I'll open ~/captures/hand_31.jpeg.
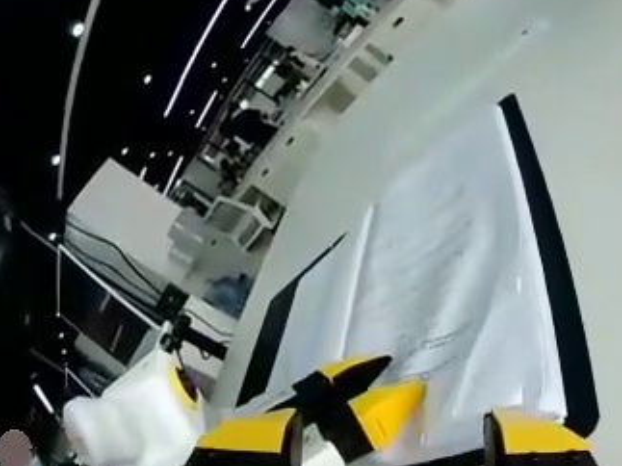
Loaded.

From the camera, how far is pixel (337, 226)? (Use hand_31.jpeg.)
approximately 22.9 in

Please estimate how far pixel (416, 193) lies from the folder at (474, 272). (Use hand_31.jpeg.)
approximately 6.1 in

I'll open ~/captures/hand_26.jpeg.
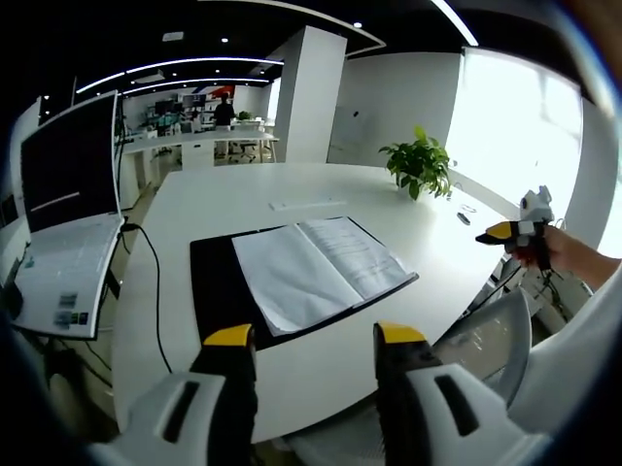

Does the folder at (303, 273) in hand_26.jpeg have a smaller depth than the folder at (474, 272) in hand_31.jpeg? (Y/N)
N

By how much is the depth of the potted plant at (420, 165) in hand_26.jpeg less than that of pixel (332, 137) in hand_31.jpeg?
9.4 in

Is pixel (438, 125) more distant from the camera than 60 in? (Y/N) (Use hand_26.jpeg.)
Y

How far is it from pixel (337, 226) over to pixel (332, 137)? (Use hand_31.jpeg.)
approximately 22.2 in

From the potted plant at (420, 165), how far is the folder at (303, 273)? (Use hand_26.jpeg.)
approximately 31.3 in

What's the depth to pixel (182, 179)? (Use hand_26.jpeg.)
approximately 32.0 in

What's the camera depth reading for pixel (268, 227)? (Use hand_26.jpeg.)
approximately 22.1 in

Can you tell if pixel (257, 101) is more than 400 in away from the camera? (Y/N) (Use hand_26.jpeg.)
N

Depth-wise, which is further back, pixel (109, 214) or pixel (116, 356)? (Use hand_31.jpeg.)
pixel (109, 214)

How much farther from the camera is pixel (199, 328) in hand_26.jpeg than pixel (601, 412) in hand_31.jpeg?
6.0 in

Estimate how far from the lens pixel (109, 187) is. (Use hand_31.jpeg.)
approximately 177.1 in

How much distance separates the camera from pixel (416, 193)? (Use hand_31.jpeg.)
approximately 14.9 in

